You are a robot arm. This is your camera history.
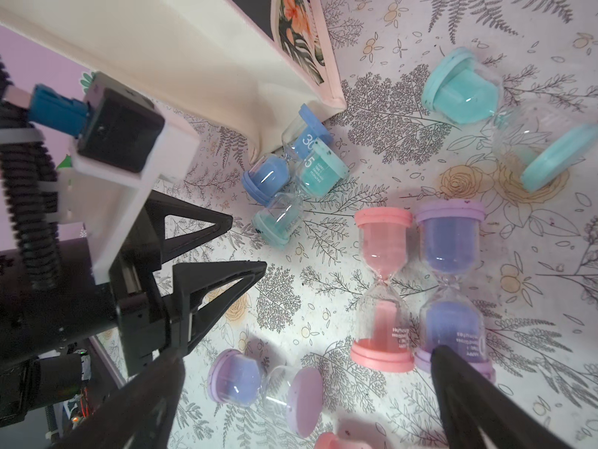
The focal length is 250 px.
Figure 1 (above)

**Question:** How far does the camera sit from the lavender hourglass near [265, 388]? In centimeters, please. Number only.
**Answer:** 21.8

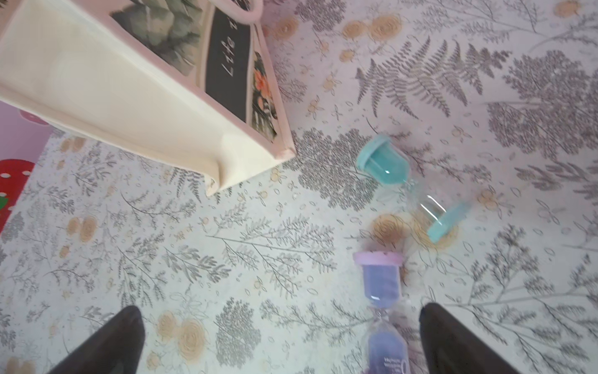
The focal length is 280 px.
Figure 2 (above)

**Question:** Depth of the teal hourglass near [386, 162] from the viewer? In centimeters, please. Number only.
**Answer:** 28.1

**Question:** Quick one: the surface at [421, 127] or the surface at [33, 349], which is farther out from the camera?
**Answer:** surface at [33, 349]

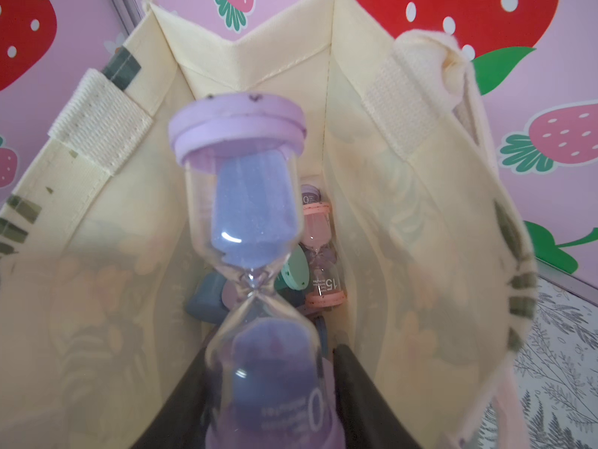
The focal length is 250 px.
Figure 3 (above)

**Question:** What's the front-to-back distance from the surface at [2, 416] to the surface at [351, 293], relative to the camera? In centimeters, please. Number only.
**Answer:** 17.5

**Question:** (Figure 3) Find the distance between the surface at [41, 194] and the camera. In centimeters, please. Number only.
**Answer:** 10.7

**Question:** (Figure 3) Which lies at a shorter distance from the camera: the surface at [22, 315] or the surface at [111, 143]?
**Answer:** surface at [22, 315]

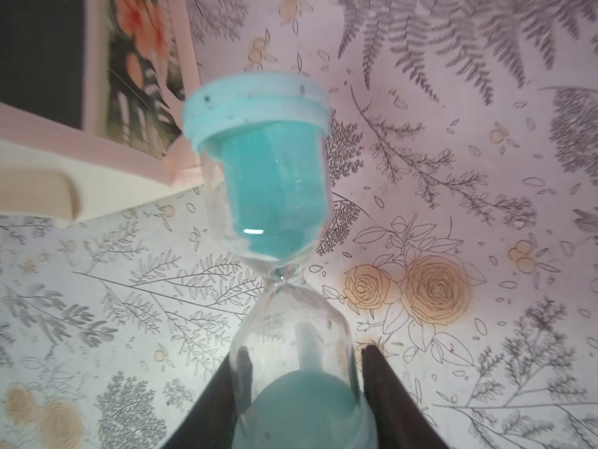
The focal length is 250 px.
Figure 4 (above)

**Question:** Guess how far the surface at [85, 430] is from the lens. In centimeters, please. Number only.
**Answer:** 19.3

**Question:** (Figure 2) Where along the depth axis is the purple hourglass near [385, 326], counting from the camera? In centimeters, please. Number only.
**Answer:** 25.5

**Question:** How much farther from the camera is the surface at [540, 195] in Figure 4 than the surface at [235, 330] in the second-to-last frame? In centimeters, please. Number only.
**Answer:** 6.9

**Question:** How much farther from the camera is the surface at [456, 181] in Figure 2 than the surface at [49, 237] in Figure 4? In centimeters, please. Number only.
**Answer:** 8.4

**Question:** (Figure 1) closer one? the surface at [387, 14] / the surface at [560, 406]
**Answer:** surface at [560, 406]

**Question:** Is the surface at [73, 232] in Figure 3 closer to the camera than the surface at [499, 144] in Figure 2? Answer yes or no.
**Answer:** yes

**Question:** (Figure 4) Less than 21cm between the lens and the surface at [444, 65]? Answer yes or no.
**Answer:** yes

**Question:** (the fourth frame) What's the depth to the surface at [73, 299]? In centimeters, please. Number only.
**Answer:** 19.8

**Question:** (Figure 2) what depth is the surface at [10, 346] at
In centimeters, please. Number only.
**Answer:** 42.8

